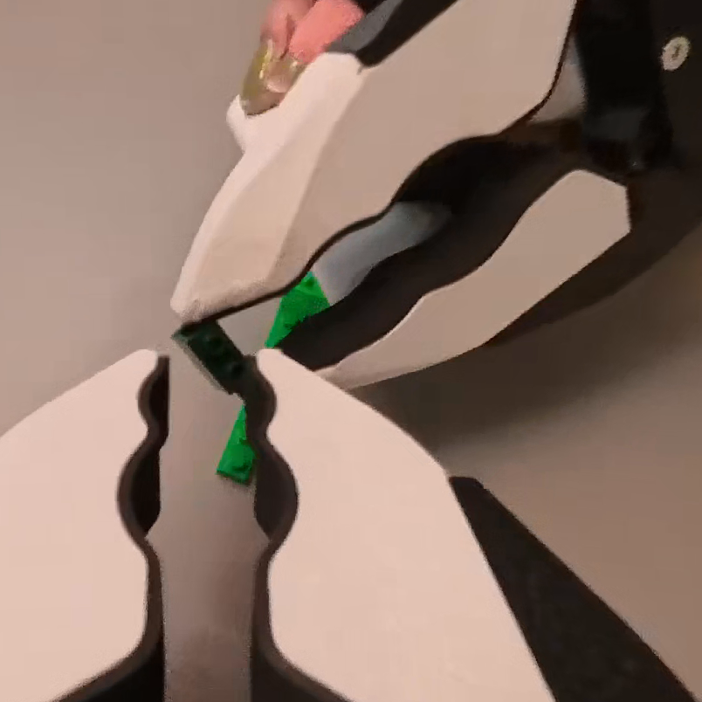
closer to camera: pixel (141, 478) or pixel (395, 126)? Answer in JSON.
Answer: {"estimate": "pixel (141, 478)"}
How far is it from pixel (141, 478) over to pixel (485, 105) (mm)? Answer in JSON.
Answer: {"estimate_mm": 94}
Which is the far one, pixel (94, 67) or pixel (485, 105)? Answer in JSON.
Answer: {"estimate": "pixel (94, 67)"}
